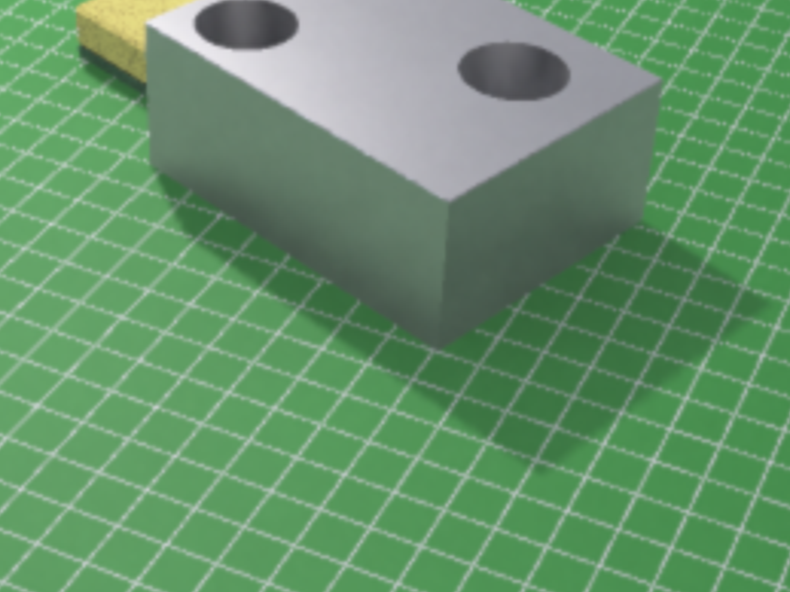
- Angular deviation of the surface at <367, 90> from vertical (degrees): 90°
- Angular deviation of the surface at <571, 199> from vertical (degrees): 0°
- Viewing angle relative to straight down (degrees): 52°
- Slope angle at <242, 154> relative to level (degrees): 90°
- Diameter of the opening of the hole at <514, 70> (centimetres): 4.2 centimetres
